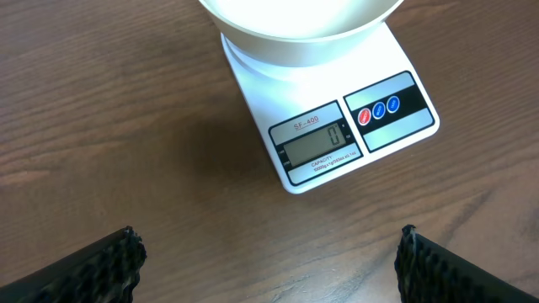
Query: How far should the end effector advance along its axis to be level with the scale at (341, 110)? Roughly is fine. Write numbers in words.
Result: sixteen centimetres
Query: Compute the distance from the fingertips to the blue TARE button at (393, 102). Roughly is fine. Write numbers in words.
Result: twenty centimetres
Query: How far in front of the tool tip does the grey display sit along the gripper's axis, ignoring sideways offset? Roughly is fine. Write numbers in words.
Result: fifteen centimetres
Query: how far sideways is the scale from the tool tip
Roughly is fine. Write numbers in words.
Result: six centimetres to the right
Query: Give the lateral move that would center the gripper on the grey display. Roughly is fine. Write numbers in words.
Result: five centimetres to the right
